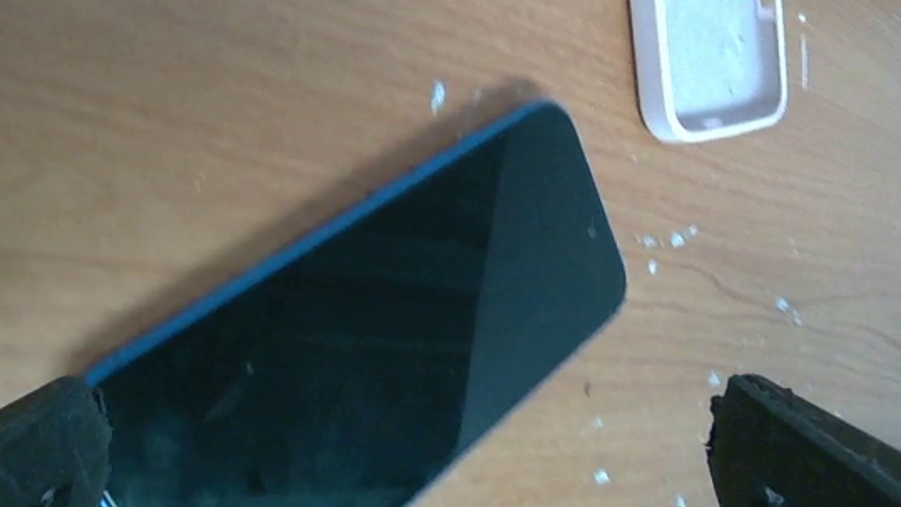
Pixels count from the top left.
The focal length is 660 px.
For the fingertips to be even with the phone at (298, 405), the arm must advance 38 mm.
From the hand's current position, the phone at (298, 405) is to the left.
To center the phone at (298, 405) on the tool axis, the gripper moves 24 mm left and 35 mm down.
